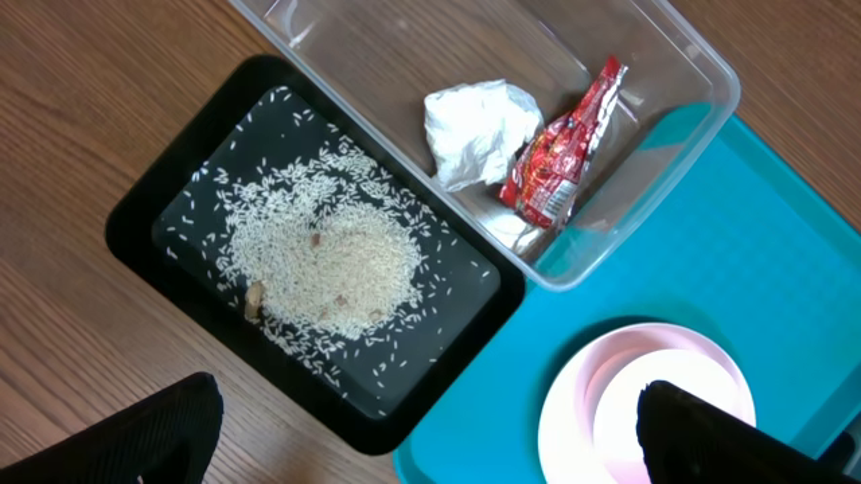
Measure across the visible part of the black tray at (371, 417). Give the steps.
True size ≈ 27.6 cm
Edges: (178, 139), (454, 377)
Apparent size = √((454 - 178)² + (377 - 139)²) = 364 px
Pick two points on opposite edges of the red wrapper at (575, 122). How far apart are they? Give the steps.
True size ≈ 12.6 cm
Edges: (527, 220), (604, 66)
Apparent size = √((604 - 527)² + (220 - 66)²) = 172 px
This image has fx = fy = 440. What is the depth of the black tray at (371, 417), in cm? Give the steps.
Distance from the camera = focal length × true size / apparent size = 440 × 27.6 / 364 = 33.4 cm
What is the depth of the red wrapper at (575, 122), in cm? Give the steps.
Distance from the camera = focal length × true size / apparent size = 440 × 12.6 / 172 = 32.2 cm
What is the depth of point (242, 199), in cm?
35.0
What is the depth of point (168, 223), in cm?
34.9
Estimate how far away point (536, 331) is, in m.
0.370
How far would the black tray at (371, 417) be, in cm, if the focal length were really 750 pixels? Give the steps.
Distance from the camera = focal length × true size / apparent size = 750 × 27.6 / 364 = 56.9 cm
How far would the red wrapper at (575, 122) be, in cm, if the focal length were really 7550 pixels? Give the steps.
Distance from the camera = focal length × true size / apparent size = 7550 × 12.6 / 172 = 553.1 cm
